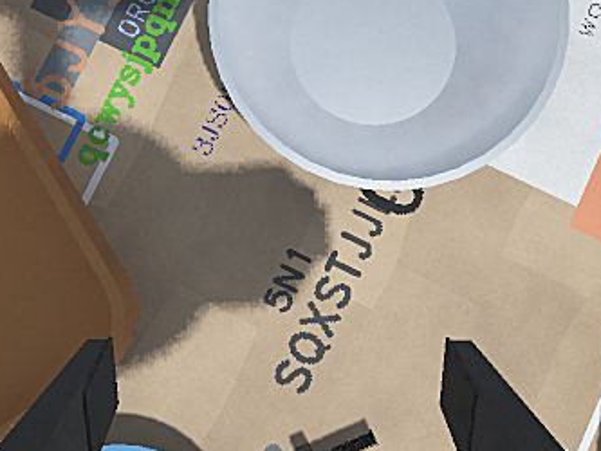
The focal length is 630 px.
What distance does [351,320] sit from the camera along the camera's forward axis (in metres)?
0.23

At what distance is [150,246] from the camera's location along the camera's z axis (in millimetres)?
230

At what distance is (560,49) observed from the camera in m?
0.20

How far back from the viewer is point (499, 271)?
9.27 inches

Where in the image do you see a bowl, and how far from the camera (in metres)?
[388, 15], 0.234 metres
